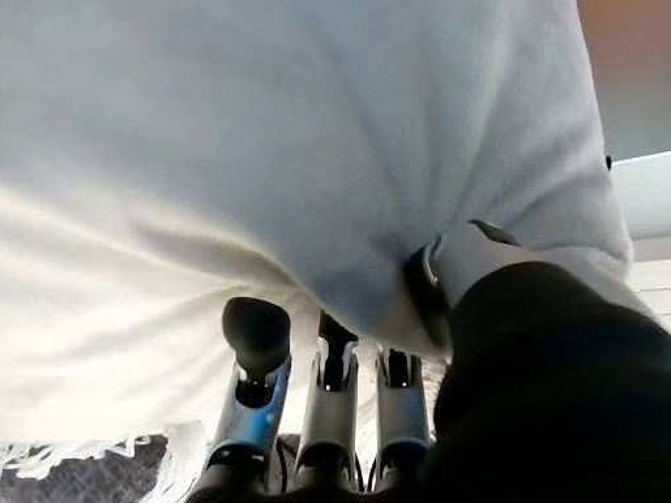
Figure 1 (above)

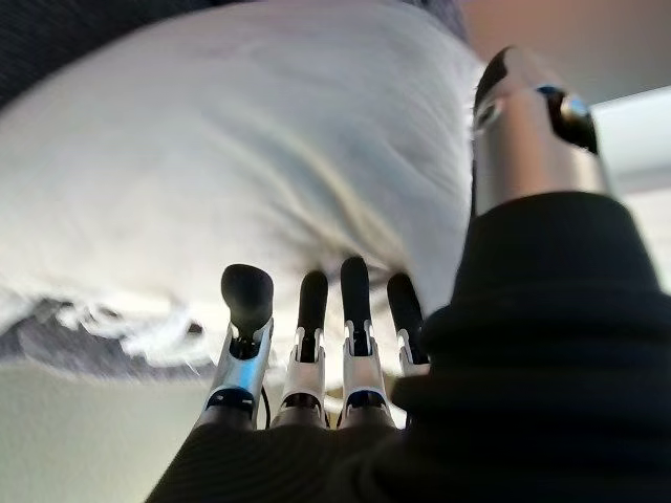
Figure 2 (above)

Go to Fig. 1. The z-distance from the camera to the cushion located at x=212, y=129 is 4 inches.
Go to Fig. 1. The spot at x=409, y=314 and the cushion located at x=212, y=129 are 3 inches apart.
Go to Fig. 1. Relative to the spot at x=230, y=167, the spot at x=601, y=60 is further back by 19 inches.
